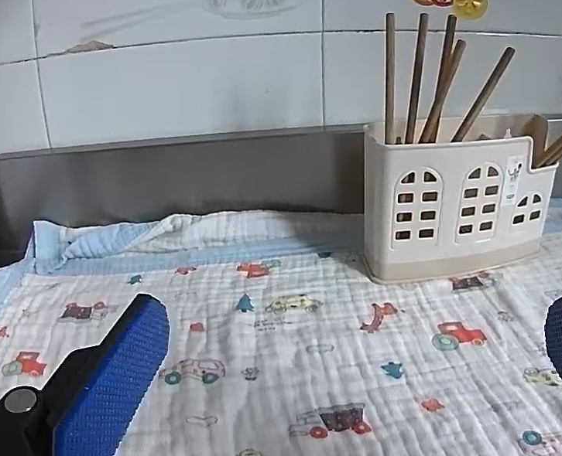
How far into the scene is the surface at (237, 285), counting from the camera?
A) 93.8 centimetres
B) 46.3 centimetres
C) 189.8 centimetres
B
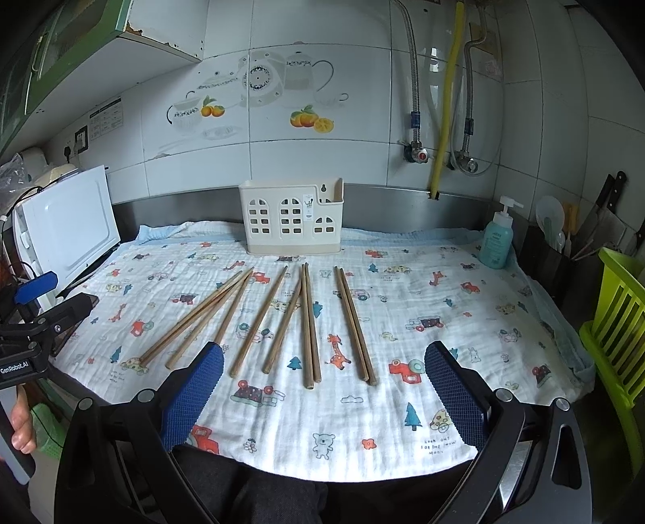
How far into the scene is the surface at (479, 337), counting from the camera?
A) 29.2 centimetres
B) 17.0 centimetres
A
